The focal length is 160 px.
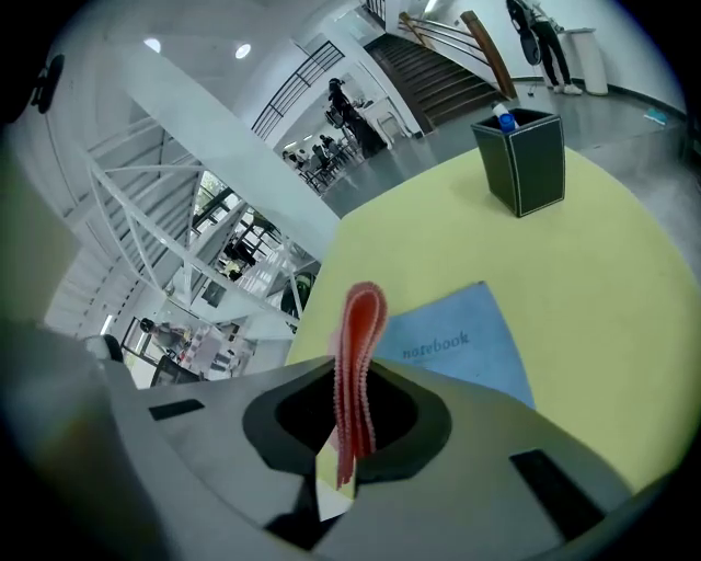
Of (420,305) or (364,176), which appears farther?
(364,176)

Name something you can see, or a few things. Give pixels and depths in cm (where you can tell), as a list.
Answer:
- cloth (360,324)
- notebook (460,351): 13.1 cm

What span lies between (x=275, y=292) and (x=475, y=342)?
2.035m

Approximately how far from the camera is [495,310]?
0.126 meters

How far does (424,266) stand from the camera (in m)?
0.227

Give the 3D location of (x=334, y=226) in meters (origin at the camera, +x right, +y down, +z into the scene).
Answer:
(-0.112, -0.318, 1.051)

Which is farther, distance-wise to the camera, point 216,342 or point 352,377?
point 216,342

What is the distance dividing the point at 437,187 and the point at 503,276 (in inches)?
9.59

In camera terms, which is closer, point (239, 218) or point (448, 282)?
point (448, 282)

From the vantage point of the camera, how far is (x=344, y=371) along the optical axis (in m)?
0.083

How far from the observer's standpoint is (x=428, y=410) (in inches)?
1.91

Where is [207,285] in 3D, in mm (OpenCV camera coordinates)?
(-4168, 293, 3924)

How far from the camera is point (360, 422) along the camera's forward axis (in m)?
0.073

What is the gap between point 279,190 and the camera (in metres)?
0.806

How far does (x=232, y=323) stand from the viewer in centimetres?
245.6

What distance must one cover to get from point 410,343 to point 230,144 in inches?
43.19

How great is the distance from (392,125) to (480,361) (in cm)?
334.7

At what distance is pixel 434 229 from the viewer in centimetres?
25.3
